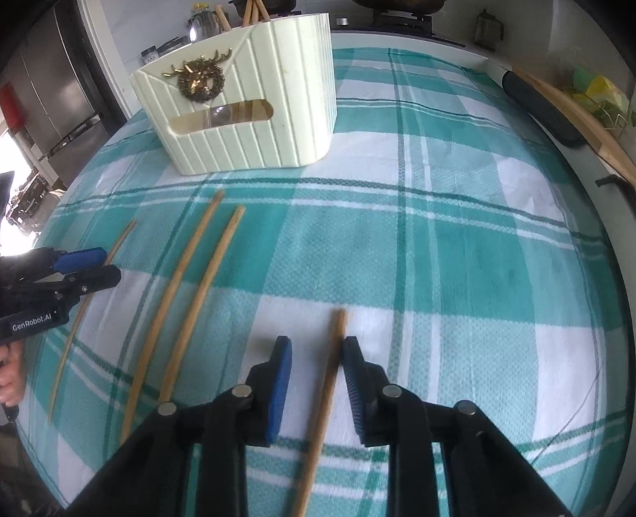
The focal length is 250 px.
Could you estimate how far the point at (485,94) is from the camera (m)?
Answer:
Somewhere near 0.305 m.
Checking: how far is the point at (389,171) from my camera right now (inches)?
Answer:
Depth: 7.4 in.
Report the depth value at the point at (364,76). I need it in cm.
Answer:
Close to 32.5 cm.
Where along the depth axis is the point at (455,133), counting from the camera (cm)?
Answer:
I'd estimate 21.7 cm.
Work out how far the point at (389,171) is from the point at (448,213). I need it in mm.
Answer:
Just about 58 mm.
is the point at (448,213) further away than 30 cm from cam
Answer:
No.
